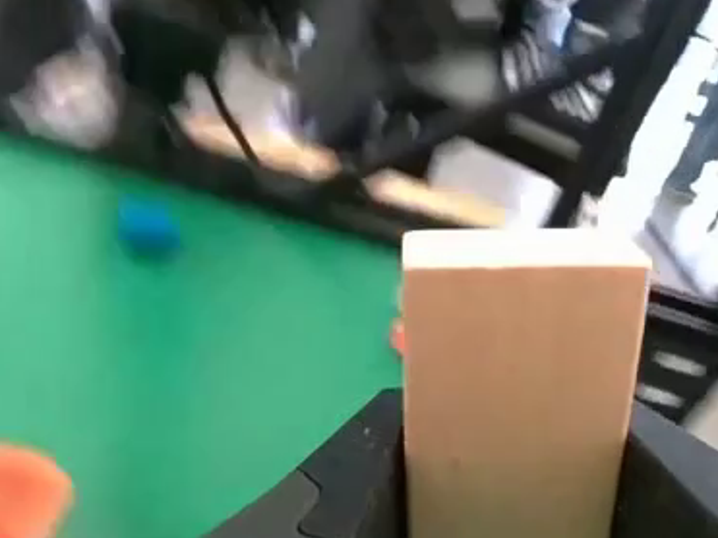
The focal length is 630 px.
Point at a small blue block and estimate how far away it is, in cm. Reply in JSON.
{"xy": [146, 221], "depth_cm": 42.1}
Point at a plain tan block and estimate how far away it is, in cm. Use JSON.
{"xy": [525, 300], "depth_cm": 7.5}
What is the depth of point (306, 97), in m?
0.136
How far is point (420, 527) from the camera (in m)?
0.089
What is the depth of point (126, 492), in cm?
27.7
